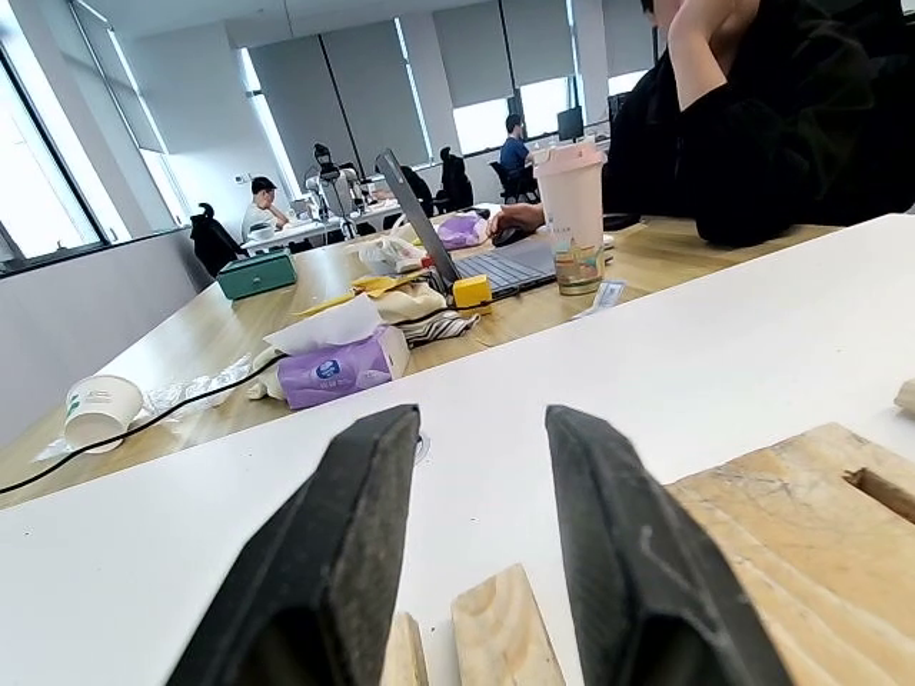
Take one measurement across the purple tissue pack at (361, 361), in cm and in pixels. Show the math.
Physical size ≈ 13.4 cm
Edge pixels: (283, 388), (406, 346)
Apparent size = sqrt((406 - 283)^2 + (388 - 346)^2) = 130 px
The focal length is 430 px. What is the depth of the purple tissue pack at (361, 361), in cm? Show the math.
Distance = focal length * physical size / apparent size = 430 * 13.4 / 130 = 44.3 cm
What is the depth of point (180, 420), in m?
0.48
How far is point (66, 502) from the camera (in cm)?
35.7
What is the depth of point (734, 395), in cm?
29.5
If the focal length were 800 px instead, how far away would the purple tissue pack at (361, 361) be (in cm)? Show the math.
Distance = focal length * physical size / apparent size = 800 * 13.4 / 130 = 82.5 cm
